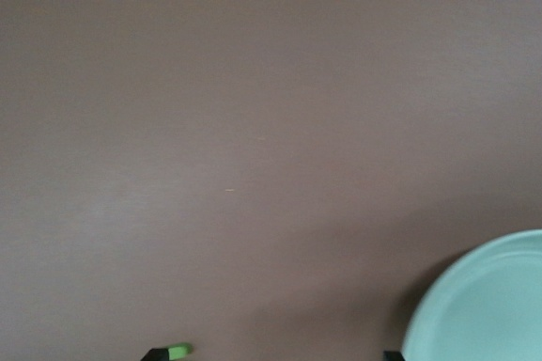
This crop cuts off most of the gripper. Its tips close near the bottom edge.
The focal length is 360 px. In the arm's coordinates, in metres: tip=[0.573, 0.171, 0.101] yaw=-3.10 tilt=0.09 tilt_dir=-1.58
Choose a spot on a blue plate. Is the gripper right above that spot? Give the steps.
Blue plate: pixel (491, 331)
Spot straight below the gripper: (286, 303)
Offset right in the picture ≈ 0.153 m
Offset up in the picture ≈ -0.024 m
Picture right, in the arm's axes = (cos(yaw), sin(yaw)) = (cos(-3.10), sin(-3.10)) = (-0.999, -0.042)
Picture up, in the arm's axes = (-sin(yaw), cos(yaw)) = (0.042, -0.999)
Move = offset right × picture right + offset up × picture up = 0.153 × (-0.999, -0.042) + (-0.024) × (0.042, -0.999) = (-0.154, 0.018) m
Target = tip + move = (0.573, 0.171) + (-0.154, 0.018) = (0.419, 0.189) m
Distance to move = √((-0.154)² + 0.018²) = 0.155 m
Lined up (within 0.02 m)? 0.155 ≥ 0.02, so no
